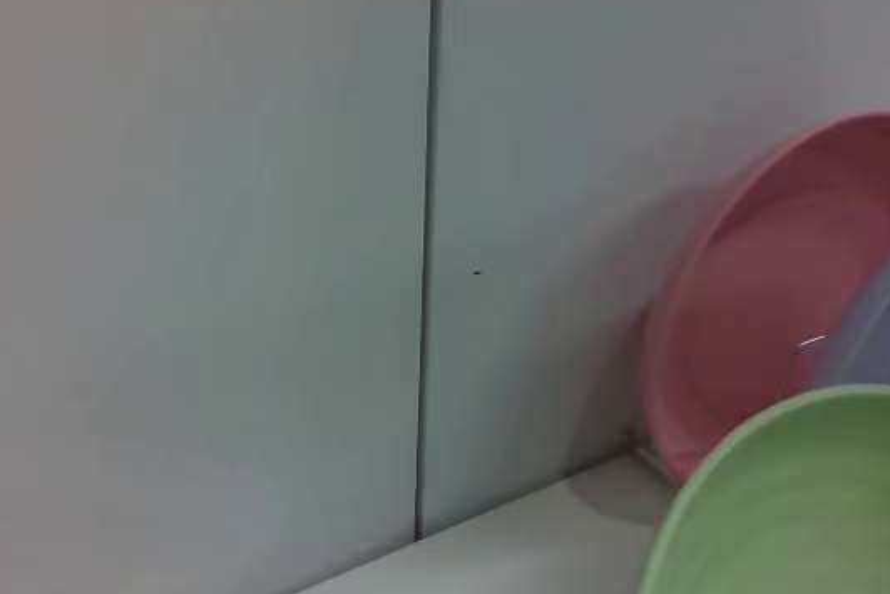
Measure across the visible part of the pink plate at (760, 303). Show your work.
Real span ≈ 16.9 cm
Edge pixels: (658, 450), (880, 113)
Span in the image = sqrt((880 - 658)^2 + (450 - 113)^2) = 404 px
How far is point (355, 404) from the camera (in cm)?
43.1
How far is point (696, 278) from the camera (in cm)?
45.9
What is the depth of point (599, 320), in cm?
49.0
